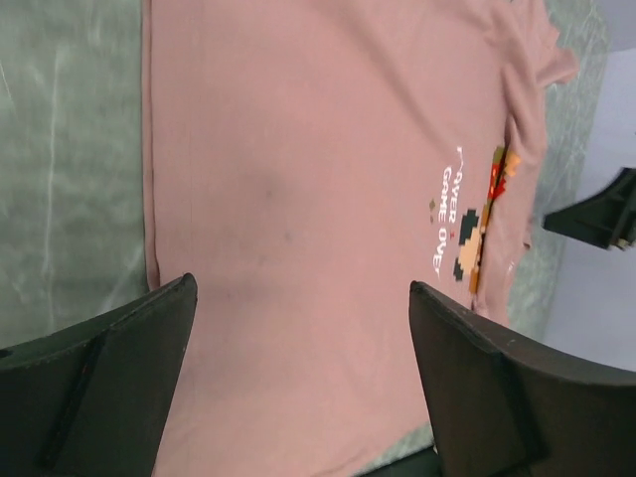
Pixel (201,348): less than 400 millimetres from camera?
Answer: Yep
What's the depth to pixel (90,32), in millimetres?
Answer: About 167 millimetres
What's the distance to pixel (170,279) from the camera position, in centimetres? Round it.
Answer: About 21 centimetres
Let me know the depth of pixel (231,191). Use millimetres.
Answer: About 227 millimetres
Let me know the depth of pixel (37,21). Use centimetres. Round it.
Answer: About 16 centimetres
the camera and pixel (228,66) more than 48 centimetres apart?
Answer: Nope
